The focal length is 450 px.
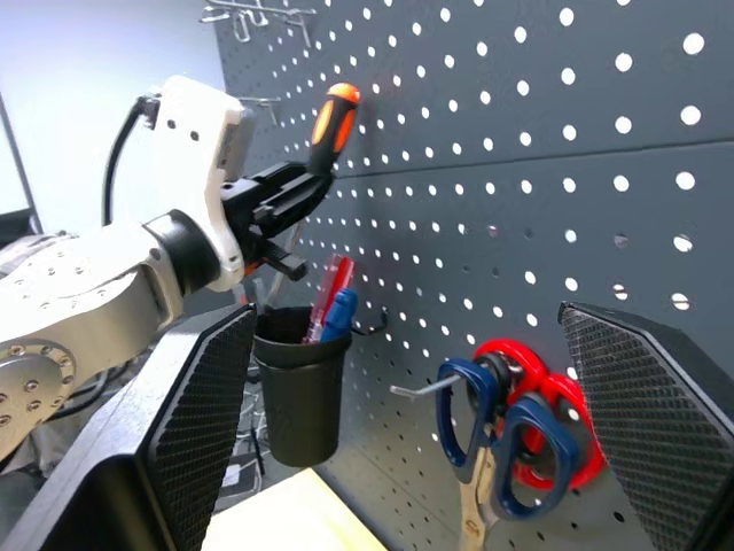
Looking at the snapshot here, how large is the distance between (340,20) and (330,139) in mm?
81

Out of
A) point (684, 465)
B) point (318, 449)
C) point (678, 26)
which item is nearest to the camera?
point (684, 465)

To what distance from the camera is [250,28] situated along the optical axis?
0.42 m

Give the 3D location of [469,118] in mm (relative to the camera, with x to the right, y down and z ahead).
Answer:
(56, -81, 233)

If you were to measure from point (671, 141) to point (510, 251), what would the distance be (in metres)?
0.09

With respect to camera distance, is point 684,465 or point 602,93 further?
point 602,93

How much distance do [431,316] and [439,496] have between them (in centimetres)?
15.5

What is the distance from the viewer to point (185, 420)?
0.07m

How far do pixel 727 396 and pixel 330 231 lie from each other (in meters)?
0.34

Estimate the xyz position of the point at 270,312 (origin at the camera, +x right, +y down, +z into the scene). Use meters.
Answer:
(-0.079, 0.033, 0.392)

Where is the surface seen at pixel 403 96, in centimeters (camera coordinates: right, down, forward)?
(2.5, -10.7, 27.2)

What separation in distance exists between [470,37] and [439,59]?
2.4 cm

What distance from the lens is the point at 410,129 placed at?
0.28 metres

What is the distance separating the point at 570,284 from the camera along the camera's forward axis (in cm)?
20.6

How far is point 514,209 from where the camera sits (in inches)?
8.76

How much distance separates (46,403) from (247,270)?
0.392 feet

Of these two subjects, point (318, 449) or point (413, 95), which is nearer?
point (413, 95)

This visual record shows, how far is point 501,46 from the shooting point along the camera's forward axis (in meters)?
0.21

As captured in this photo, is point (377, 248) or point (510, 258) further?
point (377, 248)

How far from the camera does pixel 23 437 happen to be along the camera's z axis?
197 mm

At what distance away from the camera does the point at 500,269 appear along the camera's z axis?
24.0cm

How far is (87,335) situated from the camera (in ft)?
0.67

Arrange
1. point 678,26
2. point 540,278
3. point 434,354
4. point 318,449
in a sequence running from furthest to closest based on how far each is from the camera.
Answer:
point 318,449 > point 434,354 > point 540,278 > point 678,26
